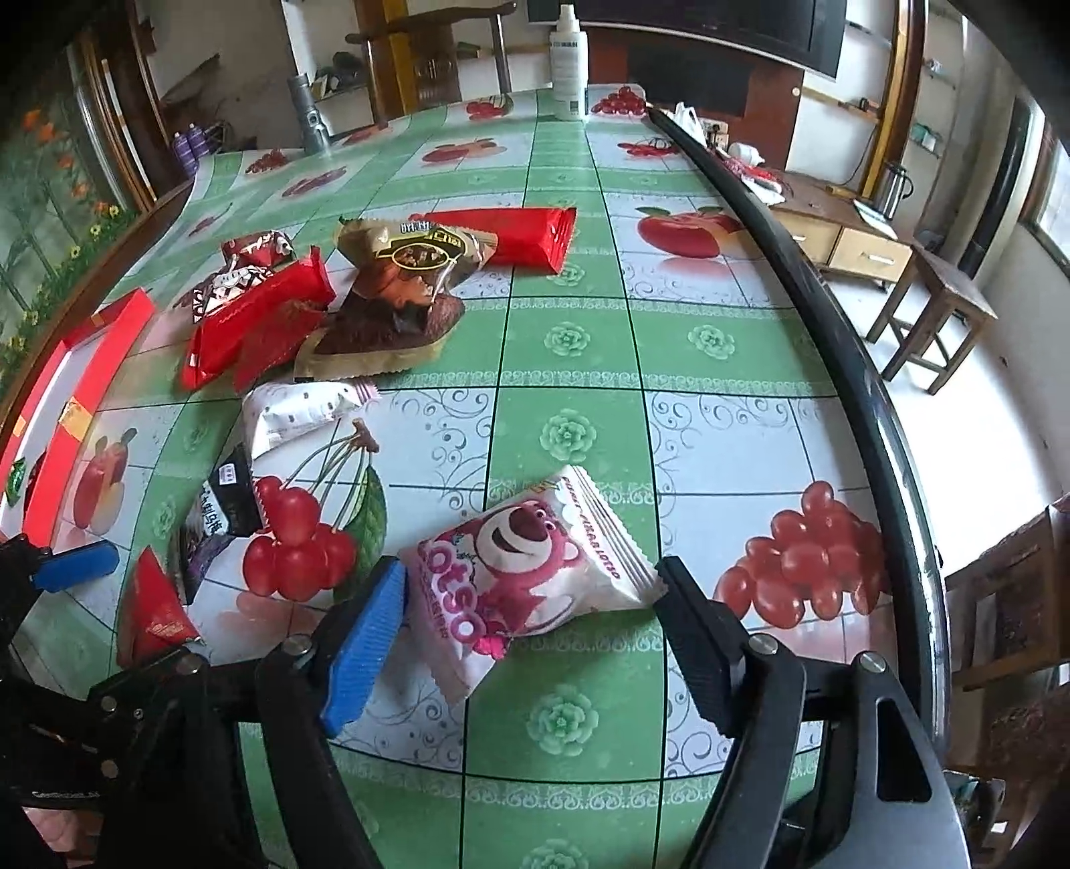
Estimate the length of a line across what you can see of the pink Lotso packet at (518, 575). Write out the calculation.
Physical size ≈ 3.6 cm
Opposite edges: (486, 512), (548, 631)
Apparent size = √((548 - 486)² + (631 - 512)²) = 134 px
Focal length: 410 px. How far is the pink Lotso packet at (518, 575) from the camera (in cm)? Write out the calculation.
Distance = focal length · physical size / apparent size = 410 · 3.6 / 134 = 11.0 cm
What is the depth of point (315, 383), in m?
0.15
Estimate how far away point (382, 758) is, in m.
0.10
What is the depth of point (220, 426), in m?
0.17
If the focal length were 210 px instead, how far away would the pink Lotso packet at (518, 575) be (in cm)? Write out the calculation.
Distance = focal length · physical size / apparent size = 210 · 3.6 / 134 = 5.6 cm
